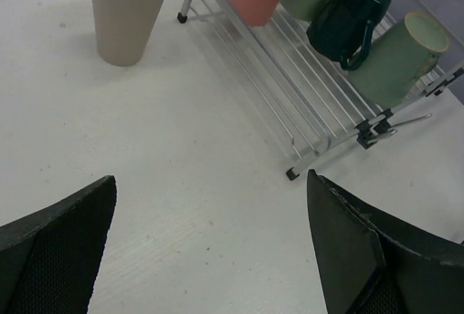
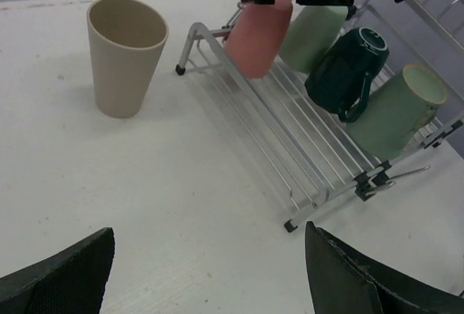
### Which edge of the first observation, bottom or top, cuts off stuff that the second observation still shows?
top

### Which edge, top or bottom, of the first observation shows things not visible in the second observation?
bottom

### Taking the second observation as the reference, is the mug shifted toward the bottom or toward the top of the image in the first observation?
toward the top

